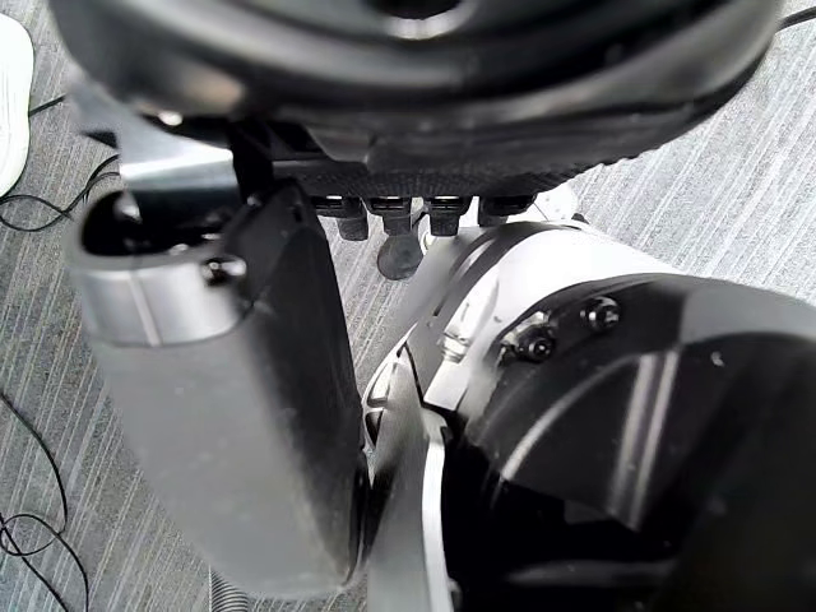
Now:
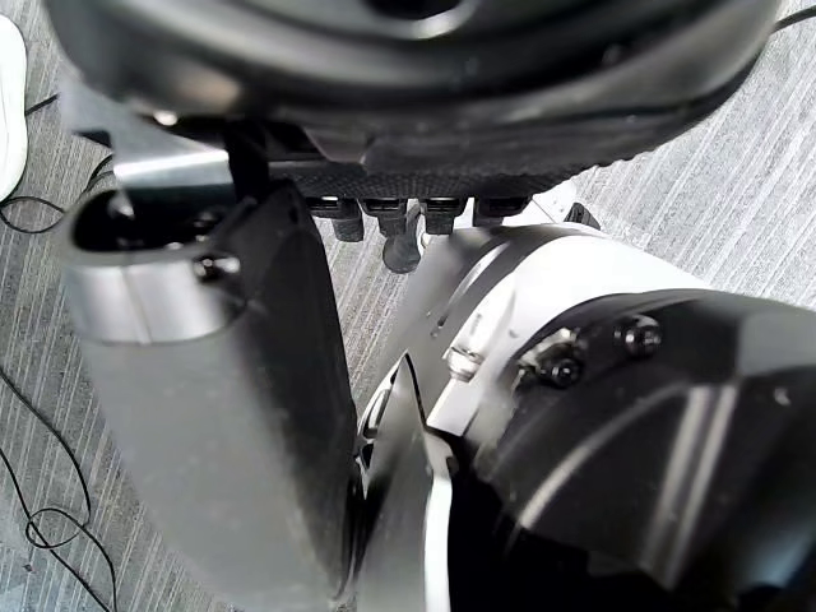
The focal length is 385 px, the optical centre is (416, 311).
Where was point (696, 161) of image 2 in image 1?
[679, 181]
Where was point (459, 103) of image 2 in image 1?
on the gripper
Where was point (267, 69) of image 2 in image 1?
on the gripper
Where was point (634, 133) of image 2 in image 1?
on the gripper
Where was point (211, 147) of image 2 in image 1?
moved
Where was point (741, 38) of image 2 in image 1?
on the gripper
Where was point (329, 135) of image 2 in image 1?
on the gripper
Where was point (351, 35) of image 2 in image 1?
on the gripper
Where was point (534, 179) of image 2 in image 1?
on the gripper
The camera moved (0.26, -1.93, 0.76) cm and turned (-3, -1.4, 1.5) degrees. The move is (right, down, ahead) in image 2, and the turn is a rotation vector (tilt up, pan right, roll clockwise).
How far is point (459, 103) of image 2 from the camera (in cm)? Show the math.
Same point in image 1: it moves with the camera, so can't triangulate
Depth ≈ 4.6 cm
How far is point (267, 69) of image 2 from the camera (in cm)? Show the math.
Same point in image 1: it moves with the camera, so can't triangulate
Depth ≈ 4.2 cm
